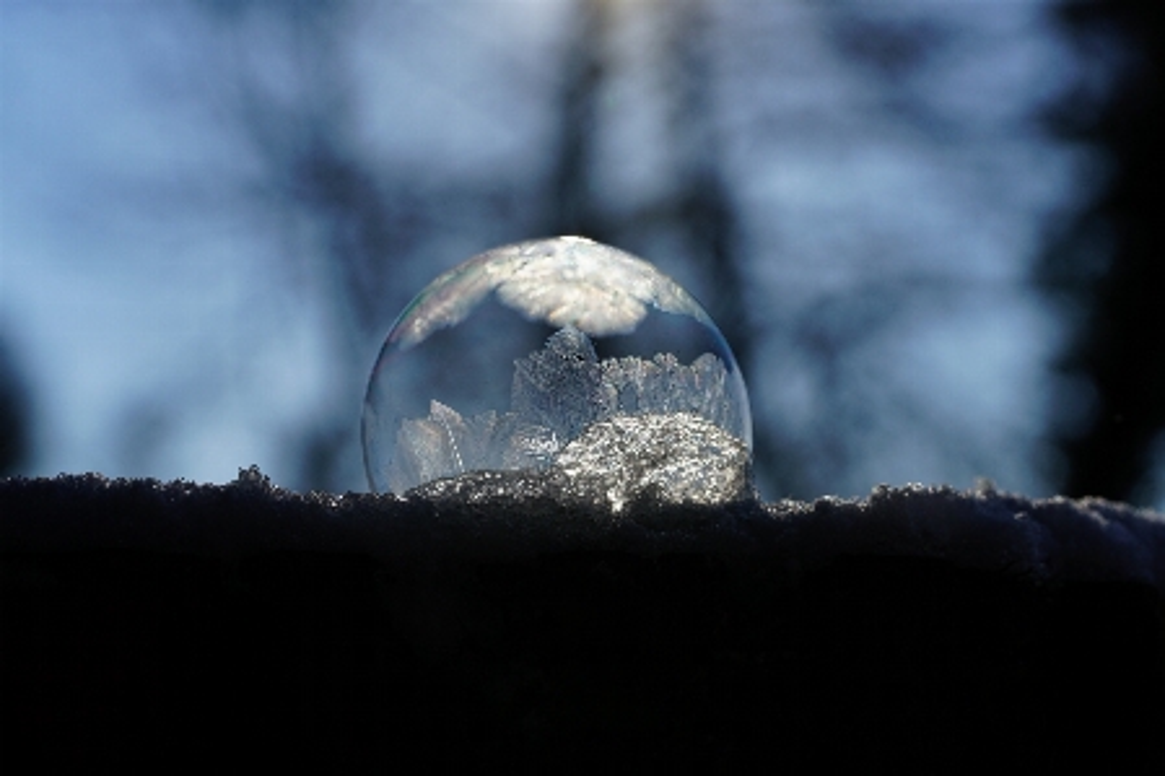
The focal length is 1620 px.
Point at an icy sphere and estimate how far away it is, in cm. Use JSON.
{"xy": [551, 377], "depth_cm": 18.2}
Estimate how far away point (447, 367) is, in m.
0.197
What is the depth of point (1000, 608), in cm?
14.9
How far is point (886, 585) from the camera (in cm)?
14.6
